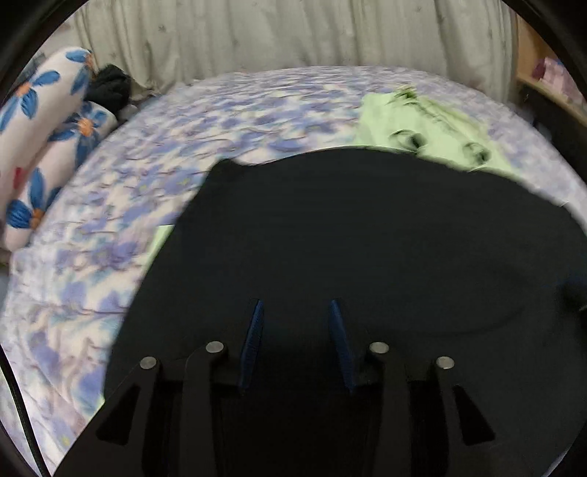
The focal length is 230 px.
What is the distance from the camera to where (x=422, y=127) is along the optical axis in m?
0.221

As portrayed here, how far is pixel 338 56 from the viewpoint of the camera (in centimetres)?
76.8

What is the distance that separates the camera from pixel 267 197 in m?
0.173

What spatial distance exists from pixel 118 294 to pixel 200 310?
90mm

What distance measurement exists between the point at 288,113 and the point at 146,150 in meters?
0.261

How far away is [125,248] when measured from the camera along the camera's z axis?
178 millimetres

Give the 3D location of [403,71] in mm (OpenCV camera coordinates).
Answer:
(431, -685, 590)

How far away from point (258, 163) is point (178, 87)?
109.5 centimetres

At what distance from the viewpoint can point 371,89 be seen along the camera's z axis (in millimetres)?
367

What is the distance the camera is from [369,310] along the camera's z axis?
0.114 m

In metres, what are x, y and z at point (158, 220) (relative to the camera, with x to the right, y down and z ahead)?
(-0.133, -0.028, 0.196)

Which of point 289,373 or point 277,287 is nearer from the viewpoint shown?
point 289,373

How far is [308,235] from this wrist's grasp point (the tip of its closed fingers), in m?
0.048

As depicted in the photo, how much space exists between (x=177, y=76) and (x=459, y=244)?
130.3cm

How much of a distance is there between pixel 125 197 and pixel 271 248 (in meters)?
0.245

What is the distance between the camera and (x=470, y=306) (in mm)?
102

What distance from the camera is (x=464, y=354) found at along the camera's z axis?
8.6 centimetres

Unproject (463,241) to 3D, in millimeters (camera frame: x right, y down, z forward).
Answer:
(124, -5, 129)

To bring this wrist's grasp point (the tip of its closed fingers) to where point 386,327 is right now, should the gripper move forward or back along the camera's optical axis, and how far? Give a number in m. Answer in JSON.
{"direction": "back", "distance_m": 0.024}

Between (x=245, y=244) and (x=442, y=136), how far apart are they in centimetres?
25.8

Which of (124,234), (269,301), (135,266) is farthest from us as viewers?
(124,234)

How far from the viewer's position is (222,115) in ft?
1.136

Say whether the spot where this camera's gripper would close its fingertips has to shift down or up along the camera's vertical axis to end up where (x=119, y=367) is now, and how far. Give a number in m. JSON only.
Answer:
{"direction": "down", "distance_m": 0.043}

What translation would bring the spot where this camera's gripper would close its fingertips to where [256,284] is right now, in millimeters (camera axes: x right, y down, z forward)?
(-21, -14, 1)

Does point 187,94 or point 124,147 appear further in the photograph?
point 187,94

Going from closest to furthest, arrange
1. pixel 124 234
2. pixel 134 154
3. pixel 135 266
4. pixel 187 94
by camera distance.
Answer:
1. pixel 135 266
2. pixel 124 234
3. pixel 134 154
4. pixel 187 94

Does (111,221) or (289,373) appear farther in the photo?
(111,221)
